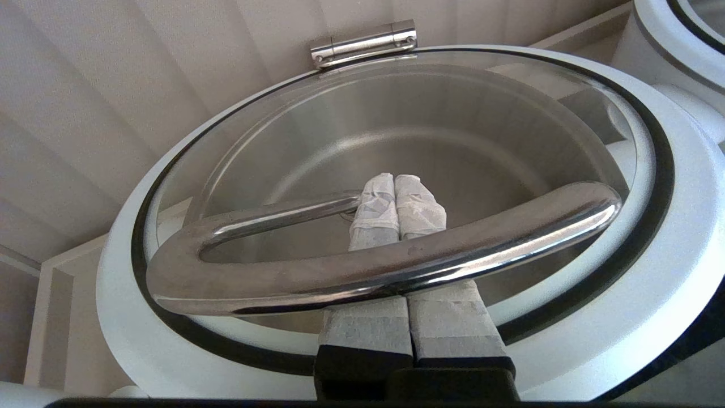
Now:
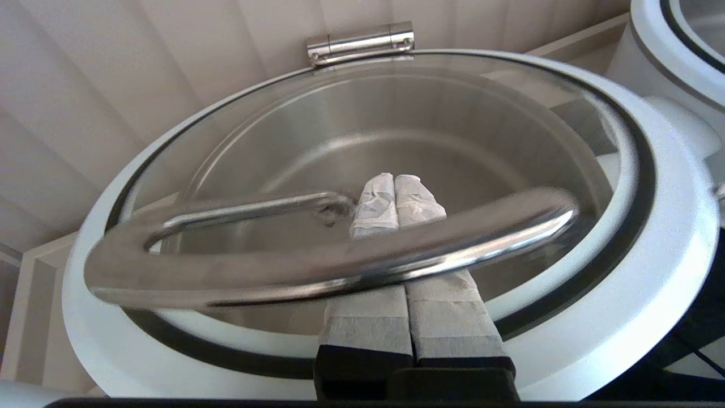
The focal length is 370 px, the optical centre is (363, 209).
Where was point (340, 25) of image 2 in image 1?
[341, 27]
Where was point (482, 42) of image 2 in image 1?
[484, 38]
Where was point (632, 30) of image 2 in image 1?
[636, 18]
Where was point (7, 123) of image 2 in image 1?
[23, 137]
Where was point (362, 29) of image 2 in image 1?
[363, 30]
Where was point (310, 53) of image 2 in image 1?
[314, 56]
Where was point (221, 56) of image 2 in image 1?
[226, 63]
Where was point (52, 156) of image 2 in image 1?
[67, 167]
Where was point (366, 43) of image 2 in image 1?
[369, 43]
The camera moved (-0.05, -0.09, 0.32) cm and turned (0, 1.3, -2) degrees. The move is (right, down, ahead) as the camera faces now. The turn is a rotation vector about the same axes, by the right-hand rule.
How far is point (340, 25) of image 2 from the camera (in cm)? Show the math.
In image 1: (341, 27)
Lens distortion: small
With the camera's turn undone = (341, 27) rotated by (0, -1.3, 2) degrees = (339, 26)
Disparity in x = 339 - 340 = -1 px, too small to triangulate
Estimated depth: about 40.0 cm
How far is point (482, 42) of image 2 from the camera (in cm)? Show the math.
In image 1: (484, 38)
Lens distortion: small
With the camera's turn undone = (484, 38) rotated by (0, -1.3, 2) degrees = (481, 43)
Disparity in x = 481 - 482 = -1 px, too small to triangulate
Estimated depth: about 48.2 cm
